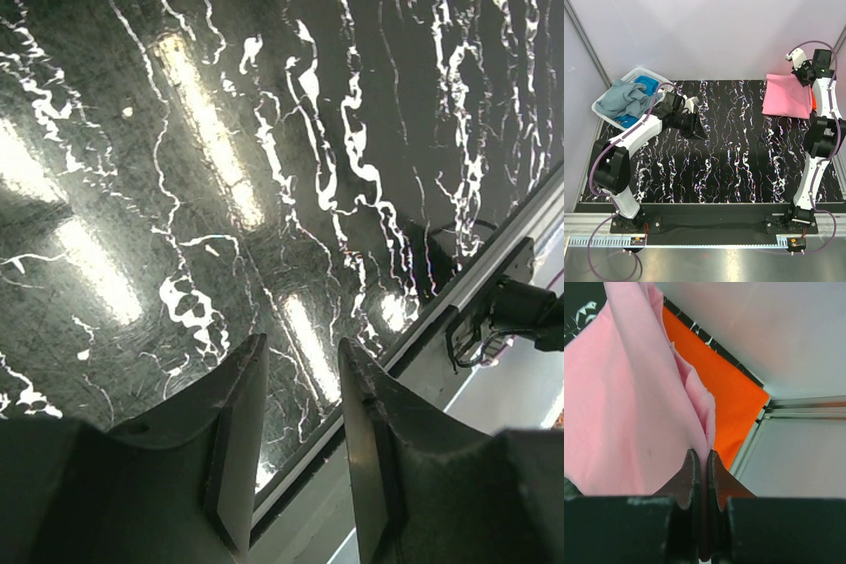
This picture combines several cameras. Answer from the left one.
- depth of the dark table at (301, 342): 35.2 centimeters
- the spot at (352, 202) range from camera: 34.7 centimeters
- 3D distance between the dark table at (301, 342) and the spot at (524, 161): 36.7 centimeters
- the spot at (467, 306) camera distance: 51.2 centimeters
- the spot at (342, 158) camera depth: 32.8 centimeters
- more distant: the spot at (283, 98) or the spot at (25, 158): The spot at (283, 98)
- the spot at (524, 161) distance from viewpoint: 51.8 centimeters
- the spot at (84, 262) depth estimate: 23.3 centimeters
